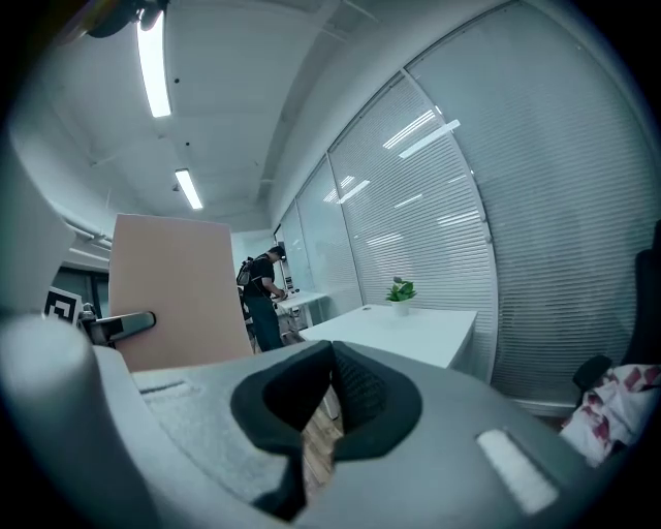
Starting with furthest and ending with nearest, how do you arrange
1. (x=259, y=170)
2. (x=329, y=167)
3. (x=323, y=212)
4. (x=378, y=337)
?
1. (x=259, y=170)
2. (x=323, y=212)
3. (x=329, y=167)
4. (x=378, y=337)

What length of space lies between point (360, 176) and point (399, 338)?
1288 mm

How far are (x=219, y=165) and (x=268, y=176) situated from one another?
1159mm

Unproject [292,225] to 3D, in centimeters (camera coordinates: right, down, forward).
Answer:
(-74.6, -74.1, 285.5)

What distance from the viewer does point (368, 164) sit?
116.6cm

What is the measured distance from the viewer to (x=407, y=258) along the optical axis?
3.435 feet

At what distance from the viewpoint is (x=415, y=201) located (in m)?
0.910

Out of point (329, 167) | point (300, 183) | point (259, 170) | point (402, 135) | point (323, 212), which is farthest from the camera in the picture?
point (259, 170)

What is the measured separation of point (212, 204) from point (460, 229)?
16.948 ft

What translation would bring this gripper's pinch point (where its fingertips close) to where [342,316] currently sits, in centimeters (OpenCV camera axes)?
(8.2, 32.5, 98.9)

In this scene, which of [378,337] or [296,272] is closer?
[378,337]

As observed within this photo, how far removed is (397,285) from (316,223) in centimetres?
146.8

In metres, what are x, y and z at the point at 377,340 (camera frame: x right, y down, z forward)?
(0.207, 0.345, 0.653)

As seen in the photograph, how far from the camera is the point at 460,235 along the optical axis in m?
0.715

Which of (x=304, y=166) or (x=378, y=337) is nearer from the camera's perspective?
(x=378, y=337)

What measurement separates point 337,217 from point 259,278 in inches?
54.06

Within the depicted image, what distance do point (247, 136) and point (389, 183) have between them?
255.7 centimetres

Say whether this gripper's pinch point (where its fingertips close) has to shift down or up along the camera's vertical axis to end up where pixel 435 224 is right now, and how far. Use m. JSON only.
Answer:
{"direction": "up", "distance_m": 0.297}

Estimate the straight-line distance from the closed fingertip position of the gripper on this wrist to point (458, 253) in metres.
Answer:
0.971

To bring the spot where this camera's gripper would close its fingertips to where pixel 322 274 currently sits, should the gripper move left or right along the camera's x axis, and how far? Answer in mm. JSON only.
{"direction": "left", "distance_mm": 124}

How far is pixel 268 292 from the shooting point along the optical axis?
2.140m

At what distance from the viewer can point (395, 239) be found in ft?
3.636

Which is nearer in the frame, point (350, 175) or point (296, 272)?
point (350, 175)

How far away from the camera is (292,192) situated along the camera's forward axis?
2520mm

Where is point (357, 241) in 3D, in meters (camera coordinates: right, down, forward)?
(0.245, -0.223, 1.454)

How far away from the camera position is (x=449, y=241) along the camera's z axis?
30.47 inches

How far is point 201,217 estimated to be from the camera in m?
3.470
